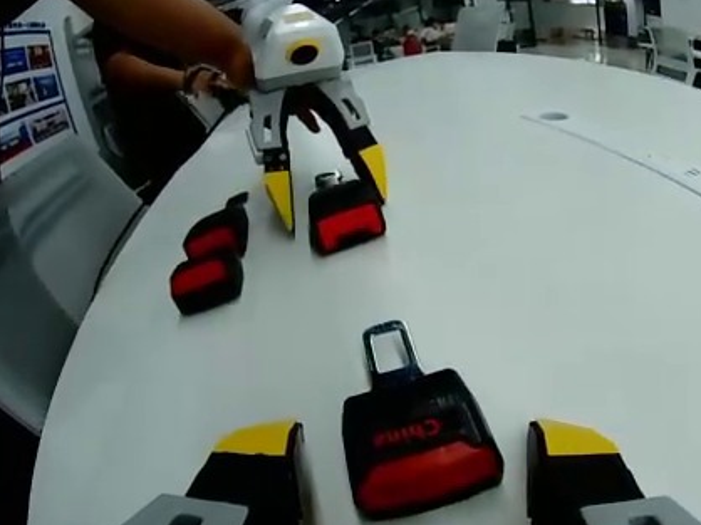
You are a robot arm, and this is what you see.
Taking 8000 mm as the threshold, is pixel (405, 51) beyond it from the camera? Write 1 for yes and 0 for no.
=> 0
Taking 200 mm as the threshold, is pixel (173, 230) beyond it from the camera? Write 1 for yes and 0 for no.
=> 1
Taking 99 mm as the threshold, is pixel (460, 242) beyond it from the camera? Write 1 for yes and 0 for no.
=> 1
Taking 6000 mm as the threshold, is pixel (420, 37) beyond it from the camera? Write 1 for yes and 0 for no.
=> 0
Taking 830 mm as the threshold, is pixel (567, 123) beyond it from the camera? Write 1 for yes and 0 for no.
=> 0
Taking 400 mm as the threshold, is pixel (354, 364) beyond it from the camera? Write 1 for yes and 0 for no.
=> 0
